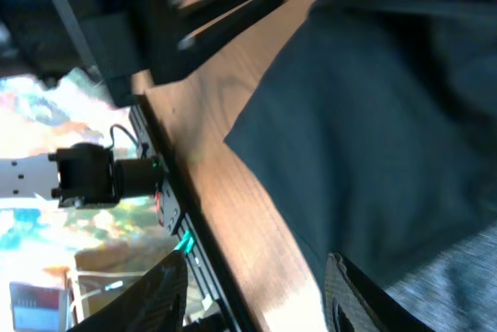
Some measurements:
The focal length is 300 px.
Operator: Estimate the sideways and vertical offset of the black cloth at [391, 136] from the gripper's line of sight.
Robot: Right 94 mm, up 2 mm.
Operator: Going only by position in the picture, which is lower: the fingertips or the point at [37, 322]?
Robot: The point at [37, 322].
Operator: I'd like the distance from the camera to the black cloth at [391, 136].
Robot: 209 mm.
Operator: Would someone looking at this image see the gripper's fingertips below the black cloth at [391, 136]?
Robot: Yes.
